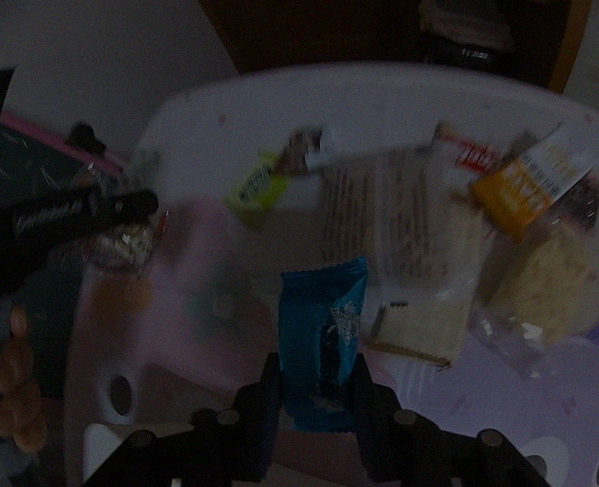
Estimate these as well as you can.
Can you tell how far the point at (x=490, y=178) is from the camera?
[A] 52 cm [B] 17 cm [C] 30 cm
[B]
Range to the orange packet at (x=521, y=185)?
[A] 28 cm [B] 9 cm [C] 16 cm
[C]
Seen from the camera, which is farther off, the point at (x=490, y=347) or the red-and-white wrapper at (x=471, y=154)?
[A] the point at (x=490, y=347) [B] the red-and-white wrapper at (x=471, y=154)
[B]
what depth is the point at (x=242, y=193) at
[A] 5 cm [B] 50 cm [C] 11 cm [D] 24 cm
[D]
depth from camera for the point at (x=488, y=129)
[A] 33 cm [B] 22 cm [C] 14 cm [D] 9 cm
[B]
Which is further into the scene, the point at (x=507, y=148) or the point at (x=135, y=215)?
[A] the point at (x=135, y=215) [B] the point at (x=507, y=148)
[B]
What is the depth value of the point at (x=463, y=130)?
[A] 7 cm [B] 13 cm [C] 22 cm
[C]
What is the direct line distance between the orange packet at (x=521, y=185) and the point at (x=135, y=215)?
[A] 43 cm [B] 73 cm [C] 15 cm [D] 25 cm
[D]
